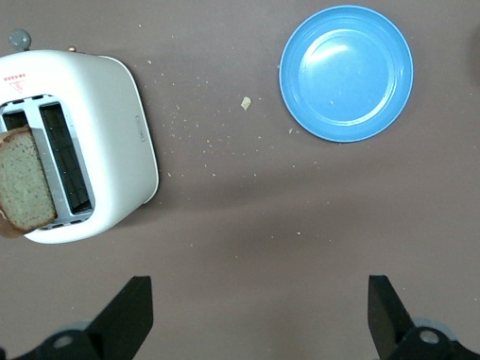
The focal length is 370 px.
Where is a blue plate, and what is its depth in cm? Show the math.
Pixel: (345, 67)
Edge pixels: (346, 6), (346, 142)
Span in pixels = 142 - 6 = 136 px
Real span ≈ 20.0 cm
Distance = focal length · real span / span in pixels = 370 · 20.0 / 136 = 54.4 cm
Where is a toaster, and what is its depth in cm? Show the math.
Pixel: (77, 98)
Edge pixels: (42, 50), (92, 235)
Span in pixels = √((92 - 42)² + (235 - 50)²) = 192 px
Real span ≈ 21.4 cm
Distance = focal length · real span / span in pixels = 370 · 21.4 / 192 = 41.2 cm
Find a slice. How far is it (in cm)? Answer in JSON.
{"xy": [15, 199], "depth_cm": 36.7}
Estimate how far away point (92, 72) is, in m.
0.431
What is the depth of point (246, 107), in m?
0.566
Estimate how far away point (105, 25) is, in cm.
54.4
